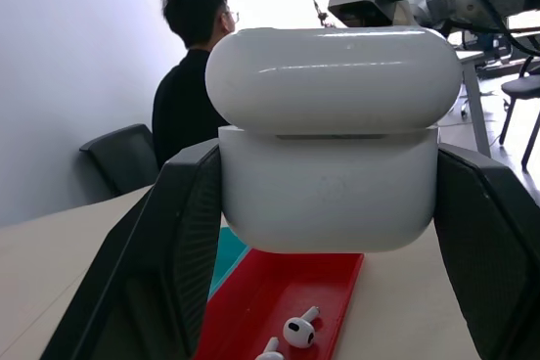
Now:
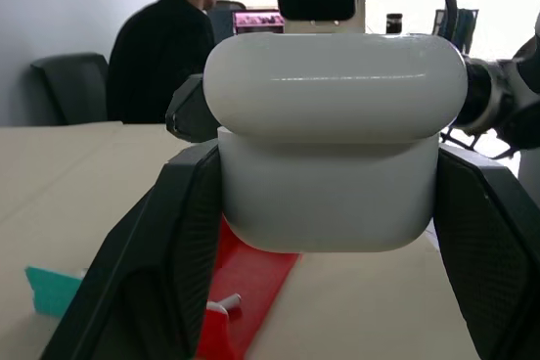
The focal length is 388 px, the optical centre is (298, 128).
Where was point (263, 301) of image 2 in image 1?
[327, 336]
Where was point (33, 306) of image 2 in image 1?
out of view
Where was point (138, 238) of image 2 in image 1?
on the gripper
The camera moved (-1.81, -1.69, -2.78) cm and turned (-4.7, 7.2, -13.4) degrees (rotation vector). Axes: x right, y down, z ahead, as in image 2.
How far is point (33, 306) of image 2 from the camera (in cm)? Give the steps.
Match in image 1: out of view, so can't triangulate
Depth by eye ≈ 29.7 cm
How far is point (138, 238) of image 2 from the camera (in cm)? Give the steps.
Match in image 1: it moves with the camera, so can't triangulate
Depth by eye ≈ 6.2 cm
